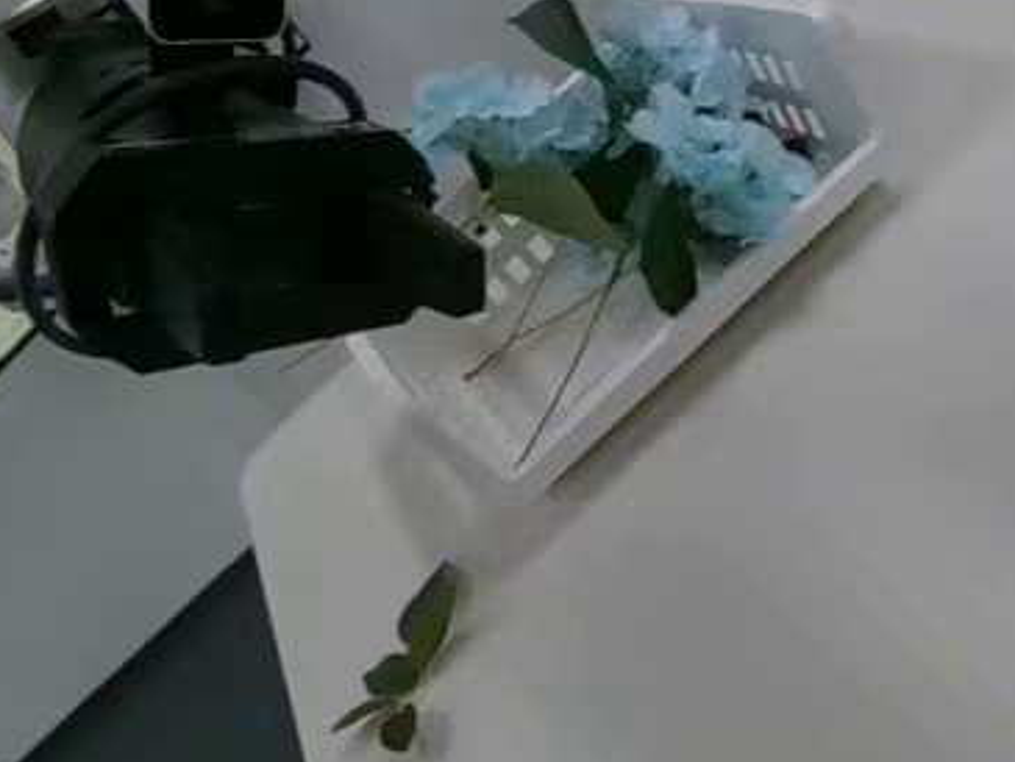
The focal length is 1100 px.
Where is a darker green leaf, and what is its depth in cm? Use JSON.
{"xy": [668, 262], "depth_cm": 66.3}
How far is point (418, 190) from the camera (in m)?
0.351
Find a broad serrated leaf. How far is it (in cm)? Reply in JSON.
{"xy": [549, 201], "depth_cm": 75.7}
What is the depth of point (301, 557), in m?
0.884
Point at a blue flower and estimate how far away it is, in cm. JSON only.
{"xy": [488, 112], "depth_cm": 73.4}
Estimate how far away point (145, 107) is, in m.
0.330
